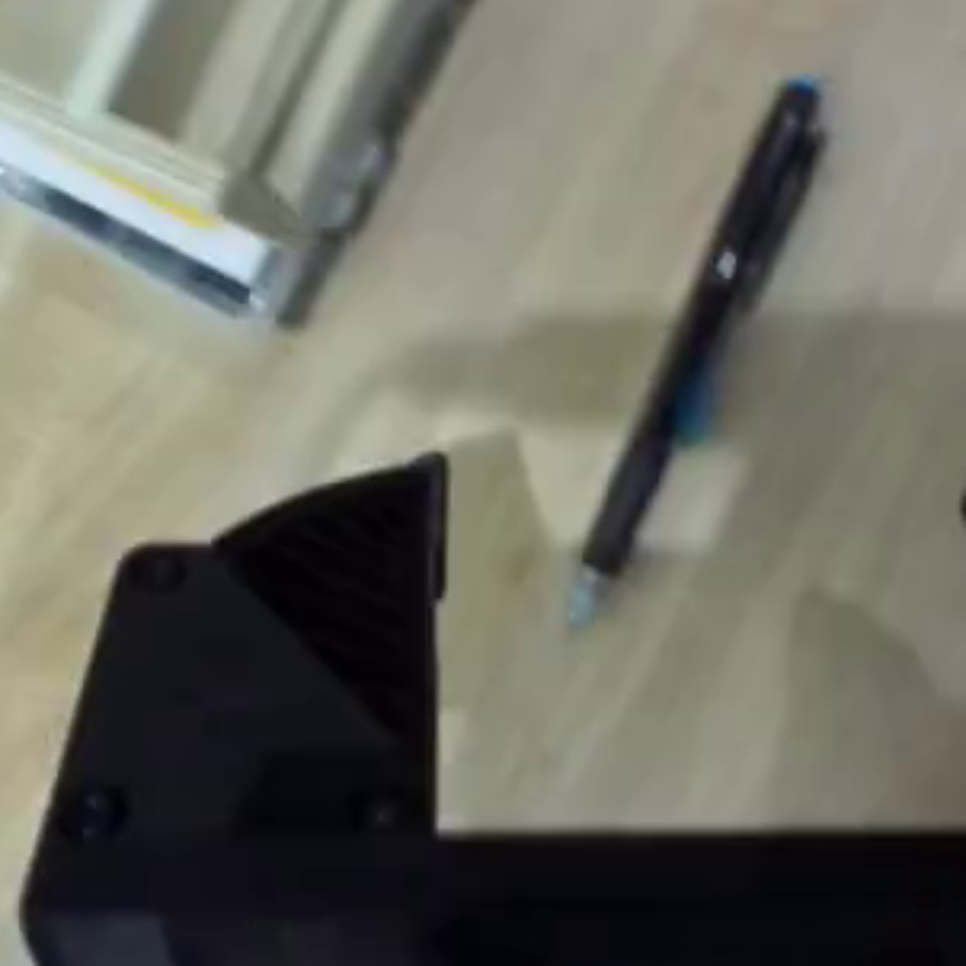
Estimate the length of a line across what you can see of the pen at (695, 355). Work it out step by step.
True span: about 14.2 cm
Edges: (578, 621), (817, 83)
Apparent span = sqrt((817 - 578)^2 + (621 - 83)^2) = 589 px
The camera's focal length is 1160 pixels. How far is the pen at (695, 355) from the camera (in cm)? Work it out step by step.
Distance = focal length * true span / apparent span = 1160 * 14.2 / 589 = 28.0 cm
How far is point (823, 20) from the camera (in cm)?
28.7
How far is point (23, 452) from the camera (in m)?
0.333
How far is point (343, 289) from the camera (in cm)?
31.3
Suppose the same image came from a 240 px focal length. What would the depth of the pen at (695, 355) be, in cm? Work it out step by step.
Distance = focal length * true span / apparent span = 240 * 14.2 / 589 = 5.8 cm
